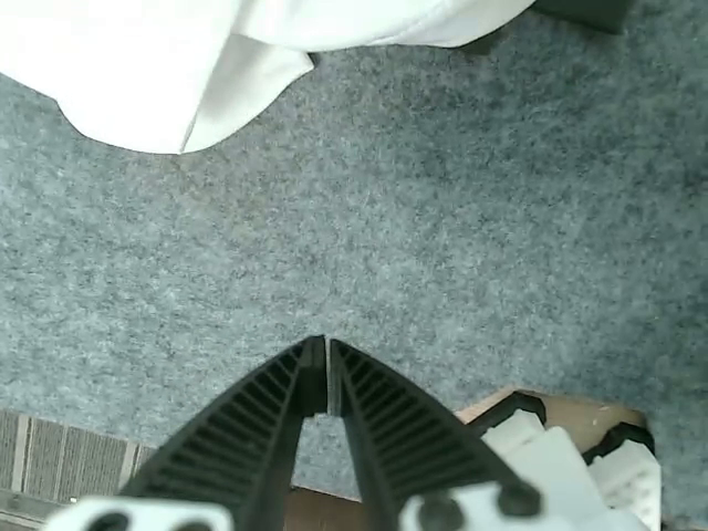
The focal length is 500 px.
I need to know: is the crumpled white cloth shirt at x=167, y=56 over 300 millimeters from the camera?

no

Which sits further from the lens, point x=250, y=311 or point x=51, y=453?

point x=51, y=453

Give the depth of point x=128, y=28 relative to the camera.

122 millimeters

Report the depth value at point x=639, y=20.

173 millimeters

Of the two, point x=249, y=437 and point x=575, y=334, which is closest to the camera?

point x=249, y=437

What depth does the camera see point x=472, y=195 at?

195 millimeters

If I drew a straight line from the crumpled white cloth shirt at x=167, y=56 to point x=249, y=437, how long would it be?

96 millimeters

